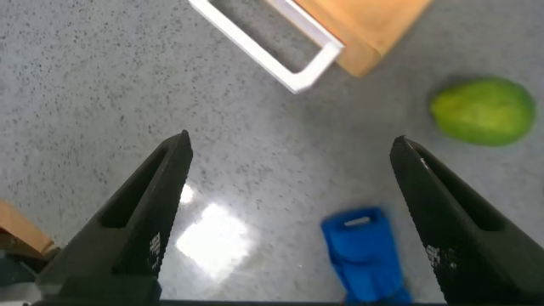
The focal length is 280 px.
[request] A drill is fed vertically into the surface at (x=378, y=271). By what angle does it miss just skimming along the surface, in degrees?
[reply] 87 deg
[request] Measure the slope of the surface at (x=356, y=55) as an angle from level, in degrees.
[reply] 90 deg
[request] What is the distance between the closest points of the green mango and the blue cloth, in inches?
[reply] 3.8 inches
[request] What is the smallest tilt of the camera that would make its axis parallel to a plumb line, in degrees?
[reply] 1 deg
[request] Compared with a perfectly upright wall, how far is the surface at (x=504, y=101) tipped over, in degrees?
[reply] 79 deg
